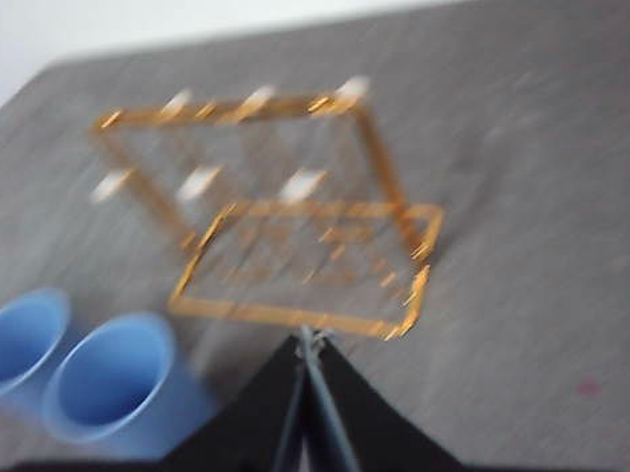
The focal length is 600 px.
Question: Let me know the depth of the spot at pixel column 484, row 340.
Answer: 417 millimetres.

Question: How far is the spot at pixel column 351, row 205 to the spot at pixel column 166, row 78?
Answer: 444 millimetres.

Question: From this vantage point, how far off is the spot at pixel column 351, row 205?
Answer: 552 millimetres.

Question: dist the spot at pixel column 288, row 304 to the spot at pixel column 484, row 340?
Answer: 162 millimetres.

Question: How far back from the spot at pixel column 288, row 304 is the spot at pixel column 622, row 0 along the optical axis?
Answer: 121 millimetres.

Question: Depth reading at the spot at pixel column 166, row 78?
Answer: 864 millimetres.

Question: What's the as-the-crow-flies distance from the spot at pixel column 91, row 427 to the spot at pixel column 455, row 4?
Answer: 616 millimetres.

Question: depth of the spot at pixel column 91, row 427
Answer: 385 millimetres.

